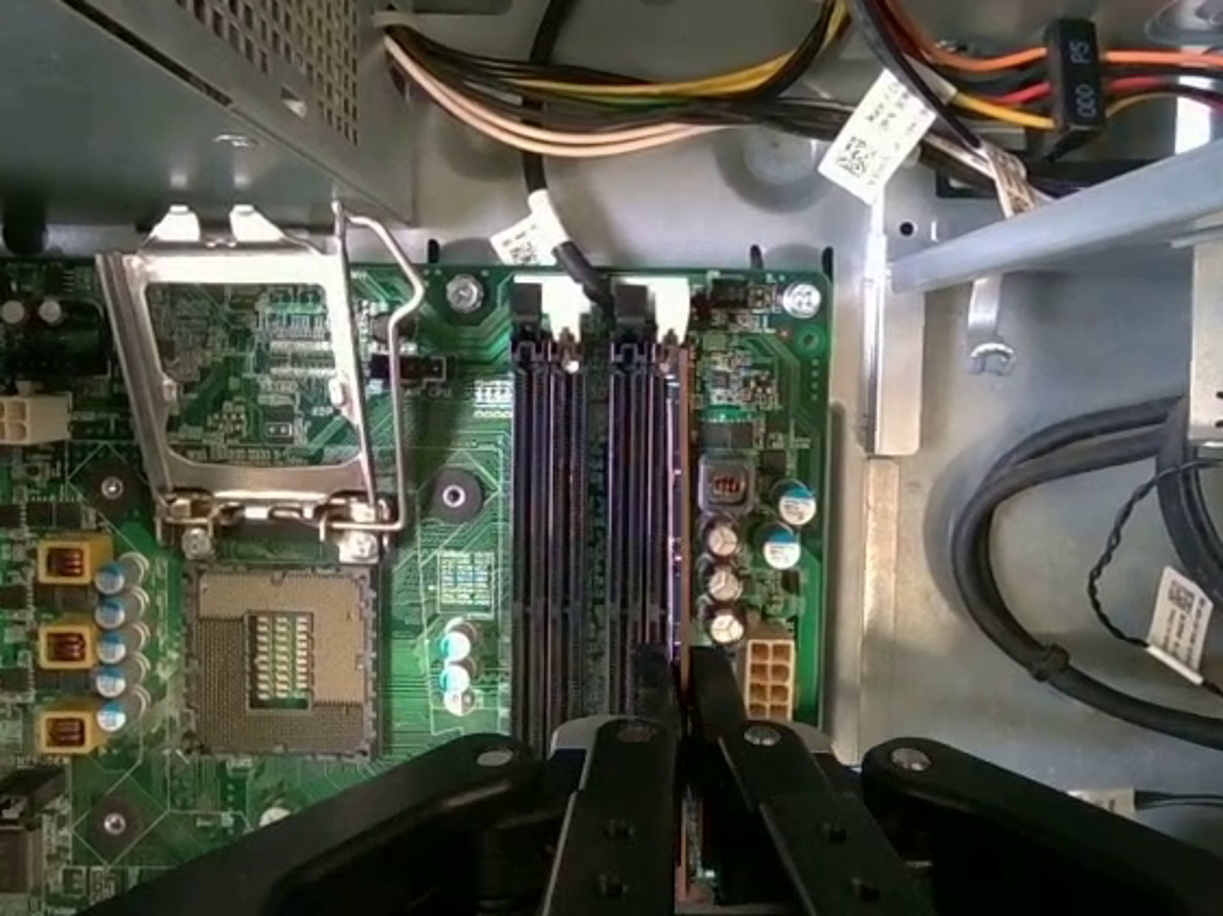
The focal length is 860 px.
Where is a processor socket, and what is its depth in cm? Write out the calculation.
Location: (270, 679)
Edge pixels: (190, 660), (373, 660)
Span in the image = 373 − 190 = 183 px
Physical span ≈ 4.0 cm
Depth = focal length × physical span / span in the image = 860 × 4.0 / 183 = 18.8 cm
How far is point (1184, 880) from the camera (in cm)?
7.7
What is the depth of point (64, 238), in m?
0.193
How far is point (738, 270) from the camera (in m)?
0.185
